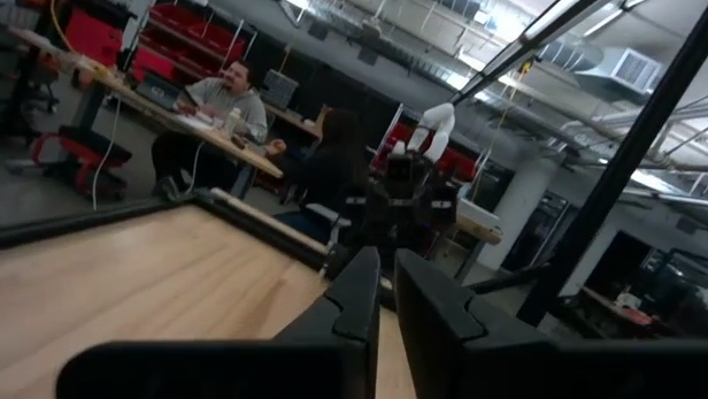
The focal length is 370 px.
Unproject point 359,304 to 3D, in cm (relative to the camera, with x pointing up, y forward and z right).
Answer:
(-2.0, 7.1, 0.1)

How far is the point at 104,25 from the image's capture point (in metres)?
2.388

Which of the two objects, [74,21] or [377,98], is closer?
[74,21]

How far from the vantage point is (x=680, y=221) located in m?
4.863

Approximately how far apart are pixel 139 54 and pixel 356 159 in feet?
5.269

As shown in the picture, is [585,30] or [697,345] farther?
[585,30]

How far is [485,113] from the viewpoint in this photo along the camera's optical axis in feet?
16.568

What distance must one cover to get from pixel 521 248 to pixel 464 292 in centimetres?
547.1

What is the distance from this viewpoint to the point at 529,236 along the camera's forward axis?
501.0 cm

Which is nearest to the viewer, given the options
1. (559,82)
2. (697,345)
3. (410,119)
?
(697,345)

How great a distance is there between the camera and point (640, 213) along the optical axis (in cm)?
520.6

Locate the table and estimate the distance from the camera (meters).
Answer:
[221,136], 2.151 meters

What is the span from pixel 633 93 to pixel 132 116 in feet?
15.821

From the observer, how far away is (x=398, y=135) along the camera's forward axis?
4.883m

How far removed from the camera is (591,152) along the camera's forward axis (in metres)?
4.874

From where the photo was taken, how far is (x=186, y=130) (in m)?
2.018

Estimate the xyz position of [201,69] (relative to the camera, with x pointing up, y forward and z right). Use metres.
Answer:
(1.588, 4.537, -1.863)

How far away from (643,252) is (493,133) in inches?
103.00
